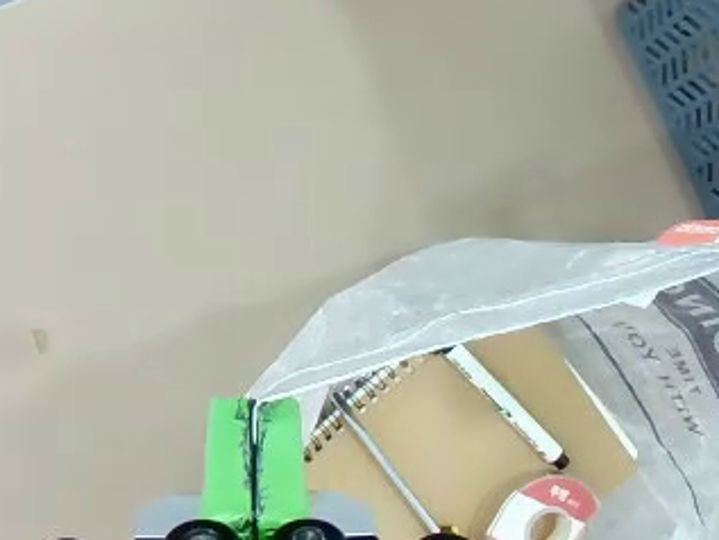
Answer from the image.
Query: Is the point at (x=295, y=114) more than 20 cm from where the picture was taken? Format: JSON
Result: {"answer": true}
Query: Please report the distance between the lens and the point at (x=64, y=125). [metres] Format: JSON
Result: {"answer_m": 0.412}
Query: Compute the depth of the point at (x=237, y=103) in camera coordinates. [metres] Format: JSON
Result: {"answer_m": 0.415}
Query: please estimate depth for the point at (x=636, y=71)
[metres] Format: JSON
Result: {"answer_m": 0.418}
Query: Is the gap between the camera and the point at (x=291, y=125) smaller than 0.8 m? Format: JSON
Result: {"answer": true}
